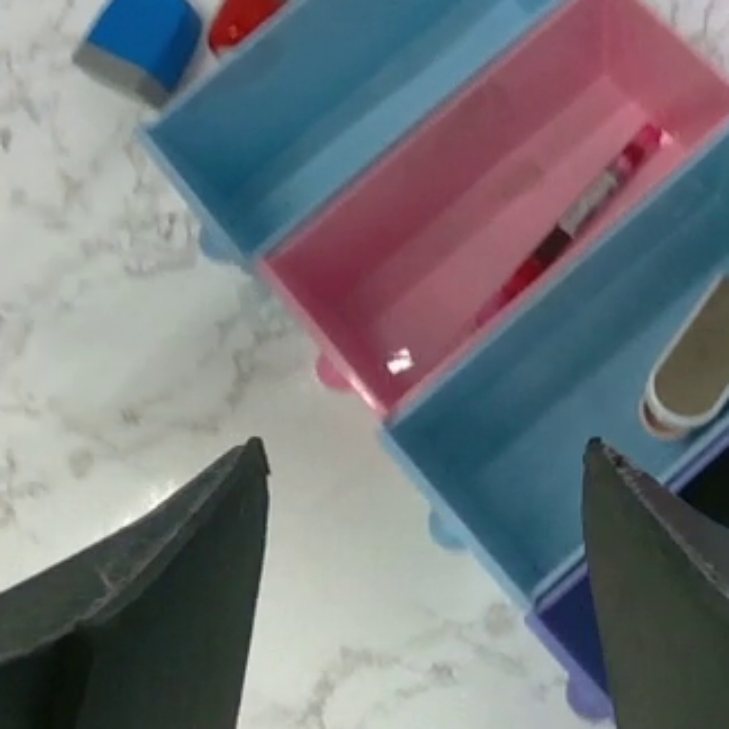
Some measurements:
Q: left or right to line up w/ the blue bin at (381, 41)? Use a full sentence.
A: To grasp the blue bin at (381, 41), the jaws have to slide left.
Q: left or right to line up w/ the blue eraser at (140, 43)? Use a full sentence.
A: To grasp the blue eraser at (140, 43), the jaws have to slide left.
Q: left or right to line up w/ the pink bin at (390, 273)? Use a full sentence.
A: To grasp the pink bin at (390, 273), the jaws have to slide left.
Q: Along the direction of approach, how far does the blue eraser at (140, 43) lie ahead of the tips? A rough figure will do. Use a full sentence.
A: The blue eraser at (140, 43) lies ahead of the gripper tips, along the gripper axis, by 28 cm.
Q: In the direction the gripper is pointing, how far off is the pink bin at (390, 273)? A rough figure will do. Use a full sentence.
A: The forward offset of the pink bin at (390, 273) from the gripper's fingertips along the gripper's axis is 19 cm.
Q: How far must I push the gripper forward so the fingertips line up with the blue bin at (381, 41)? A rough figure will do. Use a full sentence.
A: Along the gripper's pointing direction, the blue bin at (381, 41) lies ahead of the fingertips by 27 cm.
